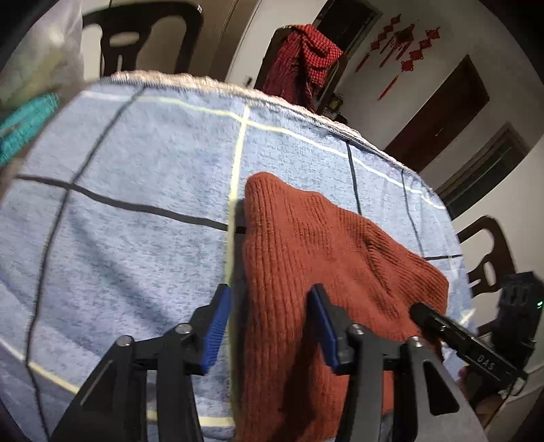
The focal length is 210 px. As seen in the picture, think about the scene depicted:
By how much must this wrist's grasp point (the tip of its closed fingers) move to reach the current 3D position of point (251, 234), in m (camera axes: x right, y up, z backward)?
(-0.011, 0.033, -0.007)

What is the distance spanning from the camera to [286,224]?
0.483 feet

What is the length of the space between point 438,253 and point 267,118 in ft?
1.366

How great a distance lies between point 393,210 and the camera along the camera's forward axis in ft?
0.979

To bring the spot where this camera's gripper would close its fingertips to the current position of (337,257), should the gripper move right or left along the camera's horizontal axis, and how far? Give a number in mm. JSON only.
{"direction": "right", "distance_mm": 55}

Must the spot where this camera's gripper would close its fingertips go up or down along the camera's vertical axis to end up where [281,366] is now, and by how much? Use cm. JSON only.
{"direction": "down", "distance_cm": 3.6}

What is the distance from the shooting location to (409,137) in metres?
1.750

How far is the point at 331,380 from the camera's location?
93 mm

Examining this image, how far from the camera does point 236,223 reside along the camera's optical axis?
17.4 cm

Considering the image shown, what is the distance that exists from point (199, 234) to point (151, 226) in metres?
0.039

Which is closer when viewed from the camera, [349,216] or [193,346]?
[193,346]

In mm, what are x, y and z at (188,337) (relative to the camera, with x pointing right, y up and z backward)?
(-32, -43, -72)

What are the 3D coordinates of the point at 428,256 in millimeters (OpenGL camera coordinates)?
(299, -47, -303)

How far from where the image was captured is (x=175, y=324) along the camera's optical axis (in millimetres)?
115

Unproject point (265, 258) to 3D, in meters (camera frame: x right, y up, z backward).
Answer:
(-0.002, -0.016, -0.123)

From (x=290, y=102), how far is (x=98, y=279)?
3.299ft

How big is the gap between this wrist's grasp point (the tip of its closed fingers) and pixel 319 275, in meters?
0.035

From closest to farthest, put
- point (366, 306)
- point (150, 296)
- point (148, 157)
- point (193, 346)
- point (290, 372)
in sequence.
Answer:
1. point (193, 346)
2. point (290, 372)
3. point (150, 296)
4. point (366, 306)
5. point (148, 157)

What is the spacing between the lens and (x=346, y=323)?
84 mm

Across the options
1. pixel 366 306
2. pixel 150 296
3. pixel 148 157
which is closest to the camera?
pixel 150 296

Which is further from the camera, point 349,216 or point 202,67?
point 202,67

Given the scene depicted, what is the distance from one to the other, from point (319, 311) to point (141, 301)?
0.359ft

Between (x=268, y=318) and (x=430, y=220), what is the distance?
1.492 ft

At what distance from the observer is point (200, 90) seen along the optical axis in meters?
0.217

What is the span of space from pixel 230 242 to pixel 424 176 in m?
3.027

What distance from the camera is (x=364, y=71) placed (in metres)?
1.928
